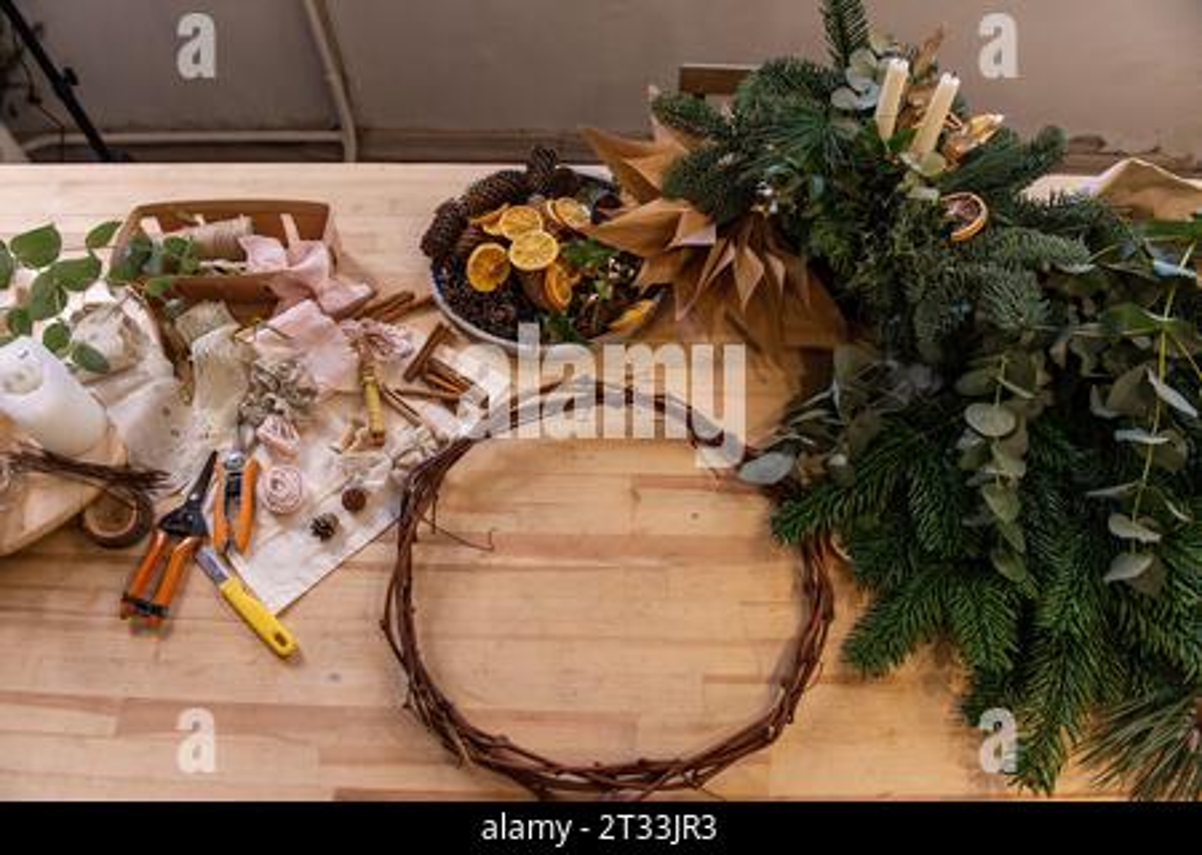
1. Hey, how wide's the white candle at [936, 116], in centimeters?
2 cm
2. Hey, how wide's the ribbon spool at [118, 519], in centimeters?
8 cm
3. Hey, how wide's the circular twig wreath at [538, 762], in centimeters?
44 cm
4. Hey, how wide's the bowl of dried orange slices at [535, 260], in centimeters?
29 cm
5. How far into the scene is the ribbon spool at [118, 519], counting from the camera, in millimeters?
1593 mm
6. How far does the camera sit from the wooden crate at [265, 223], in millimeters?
1761 mm
